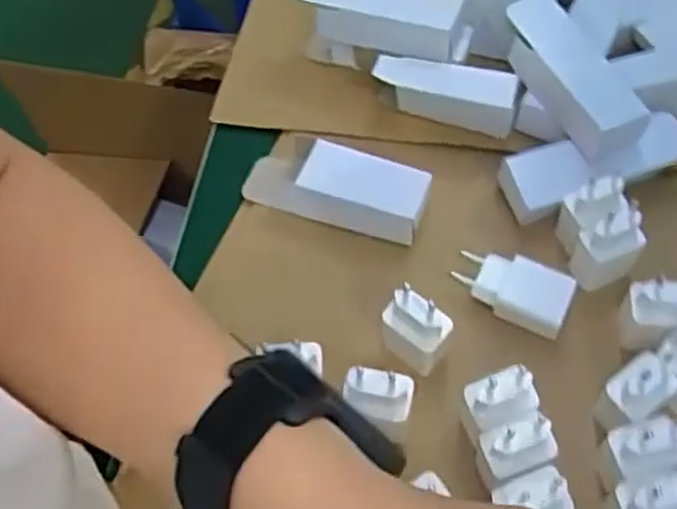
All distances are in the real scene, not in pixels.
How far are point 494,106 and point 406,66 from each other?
0.076 metres

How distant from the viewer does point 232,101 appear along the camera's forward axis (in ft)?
2.001

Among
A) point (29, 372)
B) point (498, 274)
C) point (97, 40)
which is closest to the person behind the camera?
point (29, 372)

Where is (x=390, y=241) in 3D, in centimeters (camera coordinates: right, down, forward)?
(3.7, -1.0, 53.9)

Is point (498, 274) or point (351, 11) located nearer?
point (498, 274)

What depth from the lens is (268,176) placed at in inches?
22.41

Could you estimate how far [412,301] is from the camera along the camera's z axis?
0.453 metres

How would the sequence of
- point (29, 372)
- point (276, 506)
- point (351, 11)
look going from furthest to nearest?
point (351, 11) > point (29, 372) > point (276, 506)

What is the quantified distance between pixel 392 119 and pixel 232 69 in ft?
0.476

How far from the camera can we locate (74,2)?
1726 mm

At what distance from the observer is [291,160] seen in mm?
575

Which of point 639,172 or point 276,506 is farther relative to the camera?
point 639,172

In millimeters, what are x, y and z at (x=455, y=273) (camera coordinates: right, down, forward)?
(80, 12, 514)

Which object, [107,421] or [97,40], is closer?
[107,421]

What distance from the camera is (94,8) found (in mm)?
1727

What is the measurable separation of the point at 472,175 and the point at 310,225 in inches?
4.90

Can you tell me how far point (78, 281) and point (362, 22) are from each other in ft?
1.121

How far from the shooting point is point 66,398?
0.986 ft

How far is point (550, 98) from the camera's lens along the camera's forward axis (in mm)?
538

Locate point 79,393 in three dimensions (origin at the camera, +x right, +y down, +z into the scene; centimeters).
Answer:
(-9.3, 4.9, 30.0)

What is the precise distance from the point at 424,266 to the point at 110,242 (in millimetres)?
266

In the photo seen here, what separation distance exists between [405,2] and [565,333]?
0.274m

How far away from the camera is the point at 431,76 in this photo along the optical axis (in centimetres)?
55.7
